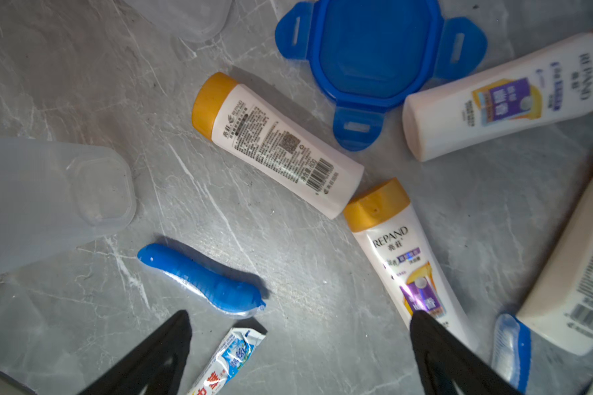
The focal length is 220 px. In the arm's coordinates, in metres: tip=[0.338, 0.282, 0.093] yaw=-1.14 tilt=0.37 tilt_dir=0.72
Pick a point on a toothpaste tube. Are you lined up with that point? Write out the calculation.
Toothpaste tube: pixel (241, 341)
Going straight down, the gripper lands at: (313, 251)
Gap right in the picture ≈ -0.058 m
Gap up in the picture ≈ -0.073 m
Picture right, in the arm's axes = (cos(yaw), sin(yaw)) = (cos(-1.14), sin(-1.14)) = (0.418, -0.909)
Picture up, in the arm's axes = (-sin(yaw), cos(yaw)) = (0.909, 0.418)
Move = gap right × picture right + gap up × picture up = -0.058 × (0.418, -0.909) + (-0.073) × (0.909, 0.418) = (-0.091, 0.022) m
Goal = tip + move = (0.338, 0.282) + (-0.091, 0.022) = (0.247, 0.304) m
Length of the move = √((-0.091)² + 0.022²) = 0.094 m
Lined up (within 0.02 m)? 0.094 ≥ 0.02, so no
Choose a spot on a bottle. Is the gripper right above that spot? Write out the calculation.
Bottle: pixel (565, 81)
Going straight down, the gripper lands at: (313, 251)
Gap right in the picture ≈ 0.140 m
Gap up in the picture ≈ 0.105 m
Picture right, in the arm's axes = (cos(yaw), sin(yaw)) = (cos(-1.14), sin(-1.14)) = (0.418, -0.909)
Picture up, in the arm's axes = (-sin(yaw), cos(yaw)) = (0.909, 0.418)
Move = gap right × picture right + gap up × picture up = 0.140 × (0.418, -0.909) + 0.105 × (0.909, 0.418) = (0.154, -0.083) m
Goal = tip + move = (0.338, 0.282) + (0.154, -0.083) = (0.492, 0.199) m
Length of the move = √(0.154² + (-0.083)²) = 0.175 m
Lined up (within 0.02 m)? 0.175 ≥ 0.02, so no
